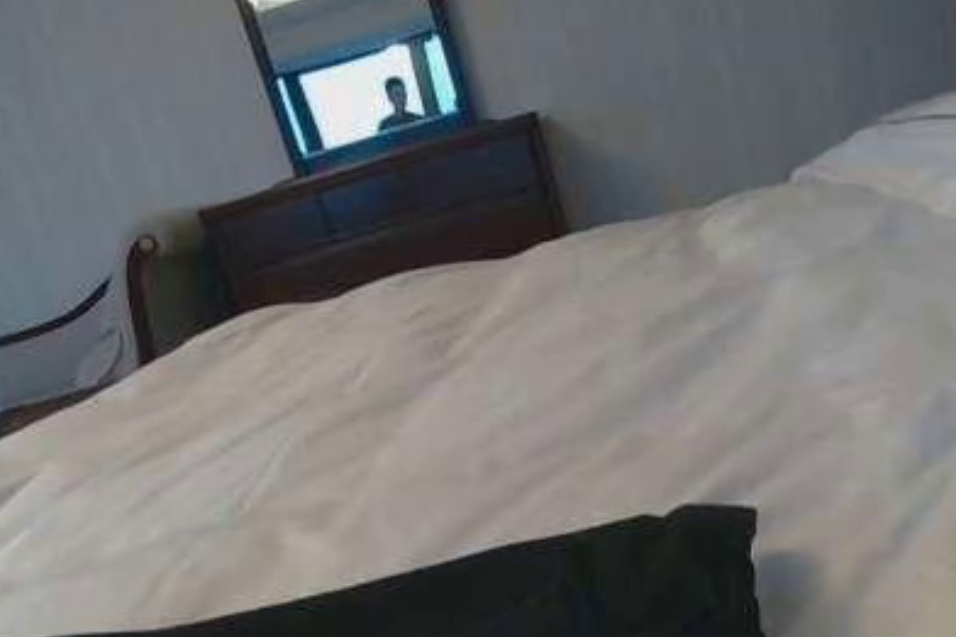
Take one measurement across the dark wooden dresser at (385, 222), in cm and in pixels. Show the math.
Physical span ≈ 112.7 cm
Endpoints: (223, 272), (550, 172)
Apparent span = √((550 − 223)² + (272 − 172)²) = 342 px
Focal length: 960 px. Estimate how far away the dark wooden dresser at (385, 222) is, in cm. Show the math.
Depth = focal length × physical span ÷ apparent span = 960 × 112.7 ÷ 342 = 316.4 cm
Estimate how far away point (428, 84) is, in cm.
340.9
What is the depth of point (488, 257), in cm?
312.7
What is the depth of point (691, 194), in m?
3.52
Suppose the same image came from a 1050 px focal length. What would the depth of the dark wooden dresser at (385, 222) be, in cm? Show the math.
Depth = focal length × physical span ÷ apparent span = 1050 × 112.7 ÷ 342 = 346.0 cm
